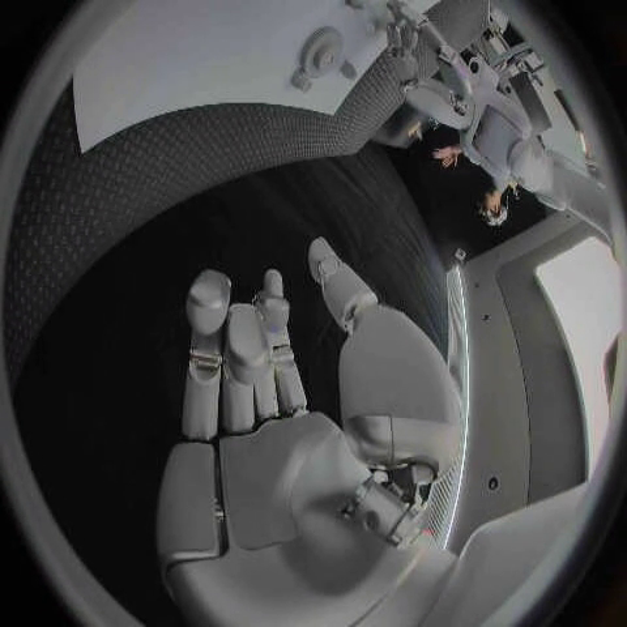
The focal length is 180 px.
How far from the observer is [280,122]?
0.212m

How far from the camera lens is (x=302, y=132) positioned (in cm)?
27.6

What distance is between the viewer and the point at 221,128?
0.149m

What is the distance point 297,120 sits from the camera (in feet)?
0.768

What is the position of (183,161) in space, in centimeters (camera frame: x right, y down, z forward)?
(-14.3, -14.0, 14.4)

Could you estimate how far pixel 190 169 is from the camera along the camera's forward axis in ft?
0.527

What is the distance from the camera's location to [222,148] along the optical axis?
0.177m

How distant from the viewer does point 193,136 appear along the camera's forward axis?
129 mm

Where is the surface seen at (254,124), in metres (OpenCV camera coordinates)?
(-0.074, -0.206, 0.182)

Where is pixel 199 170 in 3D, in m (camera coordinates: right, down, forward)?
(-0.142, -0.149, 0.175)

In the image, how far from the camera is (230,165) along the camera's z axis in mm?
218

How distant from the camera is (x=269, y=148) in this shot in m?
0.253
